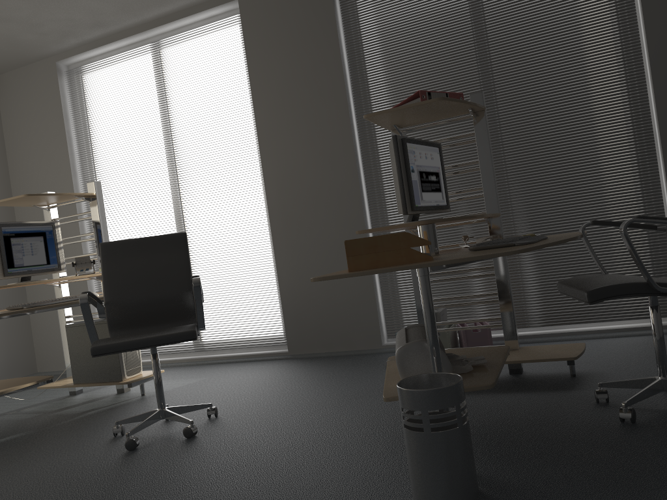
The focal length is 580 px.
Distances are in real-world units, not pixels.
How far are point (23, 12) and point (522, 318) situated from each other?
4.43 m

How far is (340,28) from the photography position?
4.42 m

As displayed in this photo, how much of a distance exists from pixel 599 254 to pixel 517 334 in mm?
1088

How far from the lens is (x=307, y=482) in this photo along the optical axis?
82.2 inches

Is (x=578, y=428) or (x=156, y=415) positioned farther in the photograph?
(x=156, y=415)

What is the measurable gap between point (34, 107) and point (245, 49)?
2.36m

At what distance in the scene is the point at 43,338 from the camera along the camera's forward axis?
5.66 meters

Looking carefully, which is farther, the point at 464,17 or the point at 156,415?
the point at 464,17

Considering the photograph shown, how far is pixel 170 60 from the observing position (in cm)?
502

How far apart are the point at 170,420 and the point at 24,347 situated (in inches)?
125

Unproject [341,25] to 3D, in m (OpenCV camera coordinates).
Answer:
(0.06, -1.73, 4.46)

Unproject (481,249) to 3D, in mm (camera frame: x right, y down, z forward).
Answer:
(601, -4, 2354)

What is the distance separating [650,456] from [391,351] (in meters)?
2.48

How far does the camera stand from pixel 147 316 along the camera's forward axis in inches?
126

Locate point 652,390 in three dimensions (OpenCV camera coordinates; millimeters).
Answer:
(1264, 559, 2289)

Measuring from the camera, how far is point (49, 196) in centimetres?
399

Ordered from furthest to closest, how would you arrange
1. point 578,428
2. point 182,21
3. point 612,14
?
1. point 182,21
2. point 612,14
3. point 578,428

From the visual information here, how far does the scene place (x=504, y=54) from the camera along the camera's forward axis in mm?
3986

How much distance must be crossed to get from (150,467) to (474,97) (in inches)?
97.1

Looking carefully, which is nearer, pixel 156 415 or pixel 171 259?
pixel 156 415

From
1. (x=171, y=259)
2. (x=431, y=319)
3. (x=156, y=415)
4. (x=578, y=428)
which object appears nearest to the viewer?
(x=431, y=319)

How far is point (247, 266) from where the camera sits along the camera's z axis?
482 cm

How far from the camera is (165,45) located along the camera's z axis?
501cm
